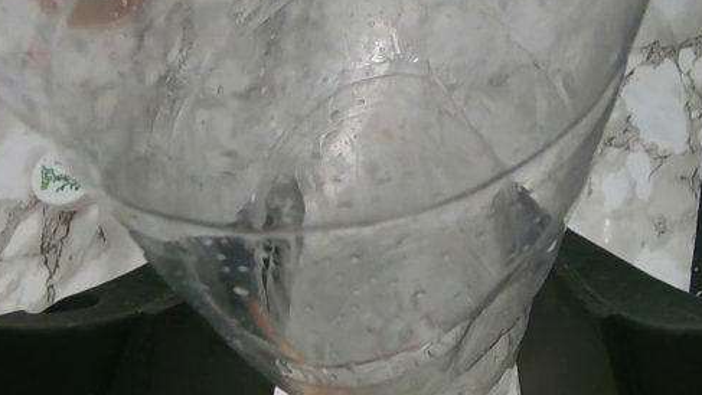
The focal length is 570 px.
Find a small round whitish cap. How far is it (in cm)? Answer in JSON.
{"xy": [55, 188], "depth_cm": 26.1}
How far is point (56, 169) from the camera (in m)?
0.26
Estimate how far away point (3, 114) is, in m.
0.28
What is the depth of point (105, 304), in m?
0.07
